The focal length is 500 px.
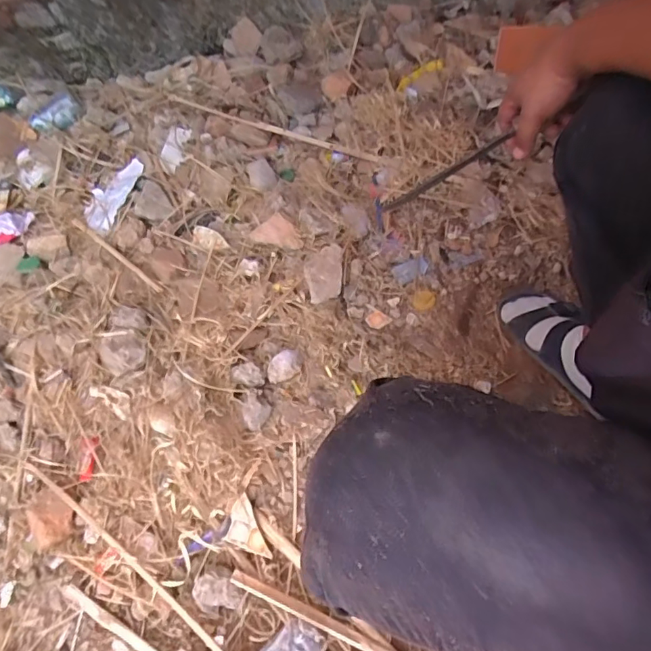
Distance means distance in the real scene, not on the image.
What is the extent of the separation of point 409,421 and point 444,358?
19.68 inches

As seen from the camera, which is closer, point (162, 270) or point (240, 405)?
point (240, 405)

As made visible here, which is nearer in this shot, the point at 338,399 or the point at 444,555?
the point at 444,555

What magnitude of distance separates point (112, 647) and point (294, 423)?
0.373 metres

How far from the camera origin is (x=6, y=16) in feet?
3.490

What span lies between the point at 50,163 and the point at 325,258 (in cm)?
67.1

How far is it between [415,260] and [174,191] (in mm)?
504

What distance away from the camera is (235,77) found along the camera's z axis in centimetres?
116.1

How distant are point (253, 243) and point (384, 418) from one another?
2.006 feet

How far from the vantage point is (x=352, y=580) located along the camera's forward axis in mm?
325

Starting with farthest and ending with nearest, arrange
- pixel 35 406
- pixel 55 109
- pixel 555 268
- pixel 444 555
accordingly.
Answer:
pixel 55 109, pixel 555 268, pixel 35 406, pixel 444 555

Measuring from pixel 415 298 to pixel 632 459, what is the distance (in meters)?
0.532

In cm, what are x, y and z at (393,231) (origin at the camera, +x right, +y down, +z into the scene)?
(12.4, -17.2, 90.5)

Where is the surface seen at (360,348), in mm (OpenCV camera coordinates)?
(56, 37, 812)

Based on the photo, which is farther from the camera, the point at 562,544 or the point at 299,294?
the point at 299,294

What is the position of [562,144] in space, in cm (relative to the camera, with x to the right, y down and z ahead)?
(23.8, -18.3, 50.1)

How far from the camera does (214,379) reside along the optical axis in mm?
786

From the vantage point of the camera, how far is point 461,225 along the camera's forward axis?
0.922 m

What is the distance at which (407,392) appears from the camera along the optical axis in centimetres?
37.1

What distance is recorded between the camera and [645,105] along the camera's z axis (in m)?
0.428

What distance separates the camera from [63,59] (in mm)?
1158

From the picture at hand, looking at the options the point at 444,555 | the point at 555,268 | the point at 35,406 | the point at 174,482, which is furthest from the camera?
the point at 555,268

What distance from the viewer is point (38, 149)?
3.435 ft
